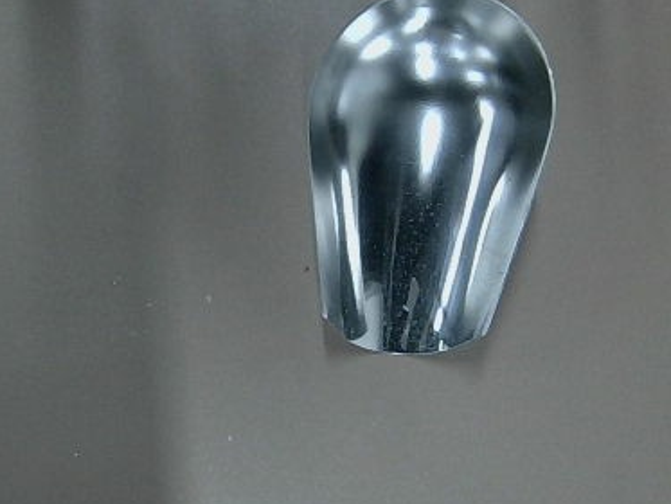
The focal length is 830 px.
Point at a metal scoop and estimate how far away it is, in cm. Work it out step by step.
Location: (432, 94)
Opposite edges: (310, 131), (551, 131)
Size in the image = 551 - 310 = 241 px
True size ≈ 9.4 cm
Distance from the camera = focal length × true size / size in the image = 830 × 9.4 / 241 = 32.4 cm
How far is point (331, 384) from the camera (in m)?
0.368
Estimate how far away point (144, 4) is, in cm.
37.2
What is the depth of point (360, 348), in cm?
36.7
